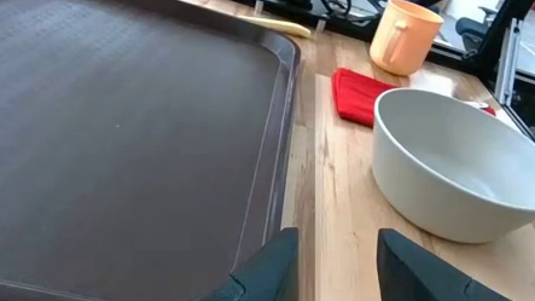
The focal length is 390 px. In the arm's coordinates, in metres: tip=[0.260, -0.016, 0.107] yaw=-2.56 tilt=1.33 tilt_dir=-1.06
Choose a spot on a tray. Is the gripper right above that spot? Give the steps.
Tray: pixel (89, 119)
Spot straight below the gripper: below the image
Gap right in the image ≈ -0.162 m
Gap up in the image ≈ 0.202 m
Image right, in the arm's axes = (cos(yaw), sin(yaw)) = (cos(-2.56), sin(-2.56)) = (-0.836, -0.549)
Image up, in the arm's axes = (-sin(yaw), cos(yaw)) = (0.549, -0.836)
Move = gap right × image right + gap up × image up = -0.162 × (-0.836, -0.549) + 0.202 × (0.549, -0.836) = (0.246, -0.080) m
New position = tip + move = (0.260, -0.016) + (0.246, -0.080) = (0.506, -0.096) m
Length of the move = √(0.246² + (-0.080)²) = 0.259 m
Lined up (within 0.02 m)? 0.259 ≥ 0.02, so no
